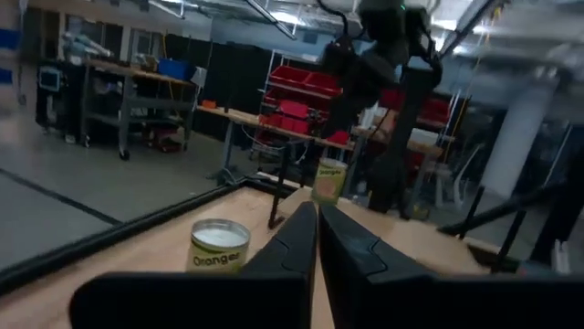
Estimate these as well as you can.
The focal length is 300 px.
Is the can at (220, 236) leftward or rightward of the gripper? left
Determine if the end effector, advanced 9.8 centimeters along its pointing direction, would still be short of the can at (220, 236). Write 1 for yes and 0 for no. 1
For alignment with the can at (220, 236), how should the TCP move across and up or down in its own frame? left 9.4 centimeters and down 13.1 centimeters
